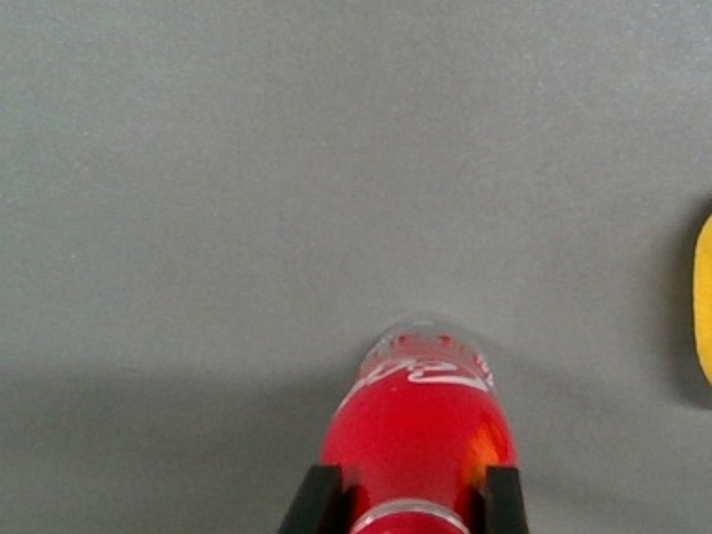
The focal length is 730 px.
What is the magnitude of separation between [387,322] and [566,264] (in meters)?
0.075

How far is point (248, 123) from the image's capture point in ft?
0.955

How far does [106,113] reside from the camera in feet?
0.975

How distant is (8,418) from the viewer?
31.0 cm

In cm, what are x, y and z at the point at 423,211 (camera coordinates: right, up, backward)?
(2.7, 2.2, -28.5)

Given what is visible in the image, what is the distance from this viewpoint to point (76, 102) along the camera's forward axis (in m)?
0.298

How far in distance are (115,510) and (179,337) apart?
0.249ft

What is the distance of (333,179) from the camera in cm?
28.9

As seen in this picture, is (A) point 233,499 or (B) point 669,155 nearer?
(B) point 669,155

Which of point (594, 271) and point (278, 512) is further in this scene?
point (278, 512)

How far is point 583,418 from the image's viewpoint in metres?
0.282

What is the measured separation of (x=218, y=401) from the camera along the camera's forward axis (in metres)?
0.300

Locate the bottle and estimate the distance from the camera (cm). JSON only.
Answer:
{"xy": [412, 455], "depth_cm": 14.7}

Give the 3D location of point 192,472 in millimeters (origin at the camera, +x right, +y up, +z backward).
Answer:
(-65, -83, -303)

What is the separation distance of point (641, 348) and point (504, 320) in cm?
5.6

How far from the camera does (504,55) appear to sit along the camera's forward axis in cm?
27.8

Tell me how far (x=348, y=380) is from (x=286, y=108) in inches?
4.35
